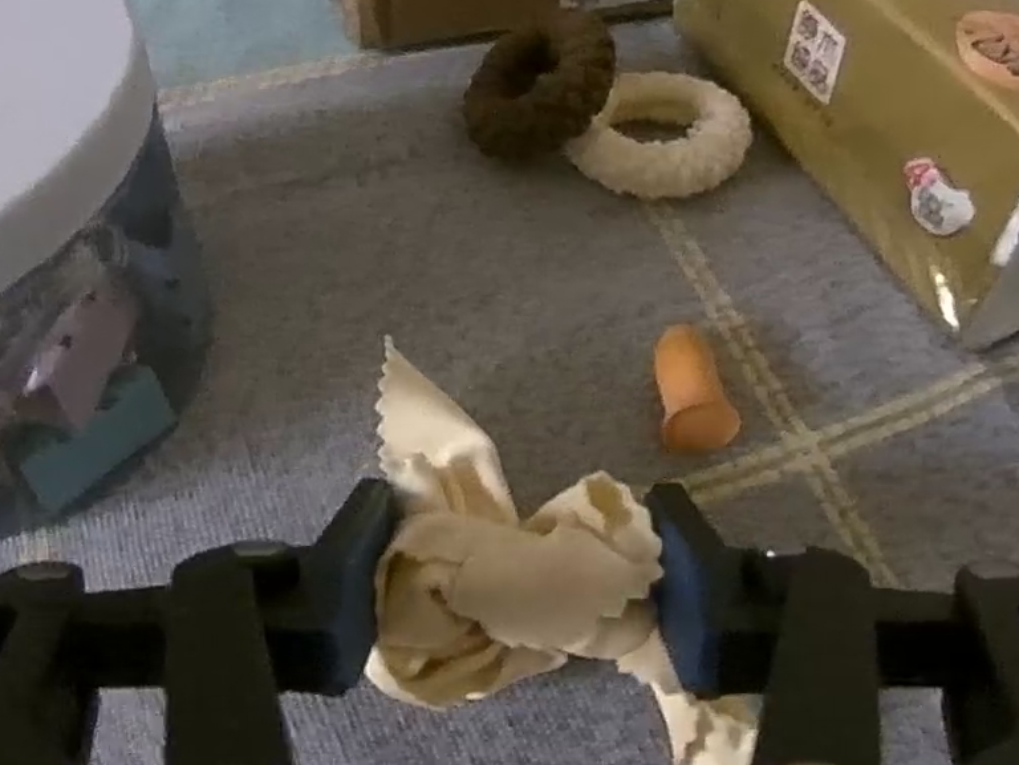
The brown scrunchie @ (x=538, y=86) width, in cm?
The brown scrunchie @ (x=538, y=86): about 3.8 cm.
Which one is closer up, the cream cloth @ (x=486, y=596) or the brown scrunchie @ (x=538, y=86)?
The cream cloth is closer.
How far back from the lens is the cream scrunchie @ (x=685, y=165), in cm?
I'd say 22.7 cm.
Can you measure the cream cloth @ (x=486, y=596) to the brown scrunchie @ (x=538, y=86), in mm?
About 133 mm apart.
